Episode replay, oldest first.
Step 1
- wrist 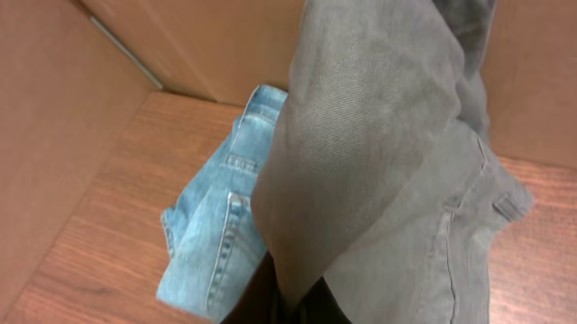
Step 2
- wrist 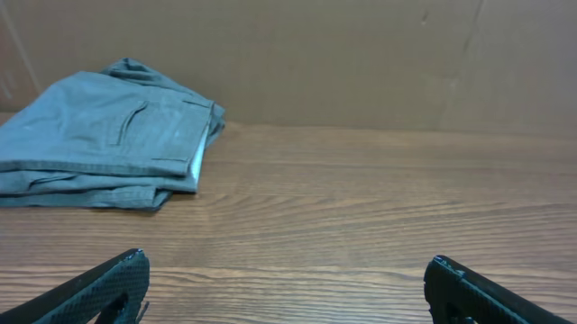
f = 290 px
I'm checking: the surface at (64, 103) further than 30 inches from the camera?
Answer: nope
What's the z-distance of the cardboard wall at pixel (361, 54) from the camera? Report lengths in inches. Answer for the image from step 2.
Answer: 21.4
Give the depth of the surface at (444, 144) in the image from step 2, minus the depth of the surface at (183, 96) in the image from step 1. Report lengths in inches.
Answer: 5.8
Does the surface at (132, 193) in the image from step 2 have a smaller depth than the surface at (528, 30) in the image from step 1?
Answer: nope
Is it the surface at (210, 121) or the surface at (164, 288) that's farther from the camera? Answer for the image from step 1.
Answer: surface at (210, 121)
